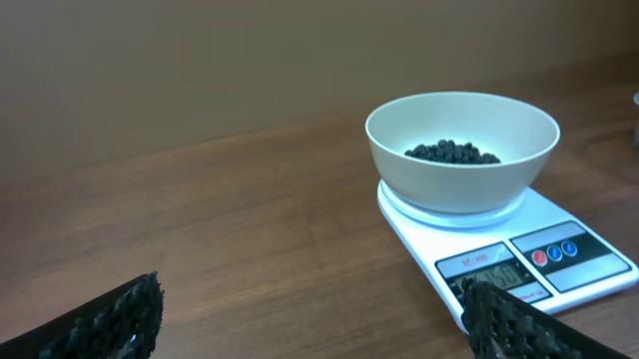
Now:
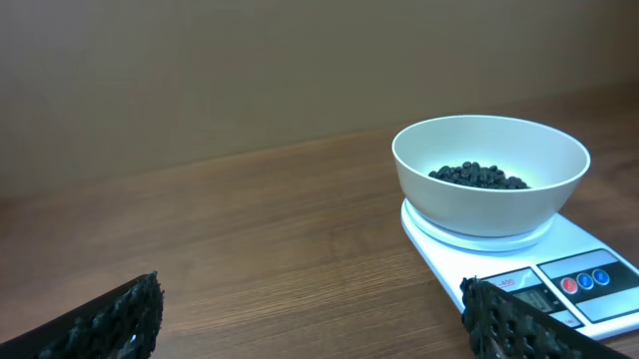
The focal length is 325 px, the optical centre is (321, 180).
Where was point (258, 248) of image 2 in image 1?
[232, 235]
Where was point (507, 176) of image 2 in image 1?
[481, 152]
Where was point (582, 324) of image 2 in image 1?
[551, 295]
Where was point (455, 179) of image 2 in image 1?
[430, 157]
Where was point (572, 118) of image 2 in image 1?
[545, 94]
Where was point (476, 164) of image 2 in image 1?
[452, 141]
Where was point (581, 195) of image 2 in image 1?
[553, 170]
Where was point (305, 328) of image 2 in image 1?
[281, 313]
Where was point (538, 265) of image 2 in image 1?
[511, 240]
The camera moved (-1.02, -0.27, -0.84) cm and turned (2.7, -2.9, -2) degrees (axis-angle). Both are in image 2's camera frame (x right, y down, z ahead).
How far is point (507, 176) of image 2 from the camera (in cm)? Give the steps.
Match in image 1: (481, 152)
Lens distortion: small
Corrected for the turn = (481, 152) rotated by (-2.7, 2.9, 2) degrees = (502, 173)
Shift in x = 502 - 507 = -5 px, too small to triangulate
Depth by eye: about 36.3 cm
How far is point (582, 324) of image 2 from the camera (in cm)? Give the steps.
Match in image 1: (551, 295)
Lens distortion: small
Corrected for the turn = (551, 295) rotated by (-2.7, 2.9, 2) degrees = (577, 326)
Shift in x = 577 - 582 = -5 px, too small to triangulate
Depth by eye: about 23.5 cm
